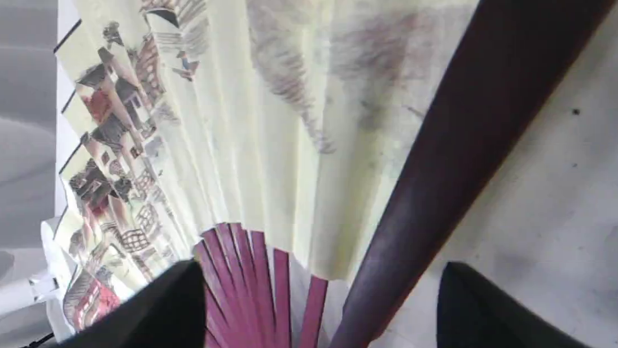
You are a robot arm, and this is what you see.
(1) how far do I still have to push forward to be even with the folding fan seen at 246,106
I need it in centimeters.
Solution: 7.7 cm.
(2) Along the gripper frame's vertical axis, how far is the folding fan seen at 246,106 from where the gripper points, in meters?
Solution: Up by 0.030 m.
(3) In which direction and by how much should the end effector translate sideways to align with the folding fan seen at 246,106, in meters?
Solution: Left by 0.026 m.
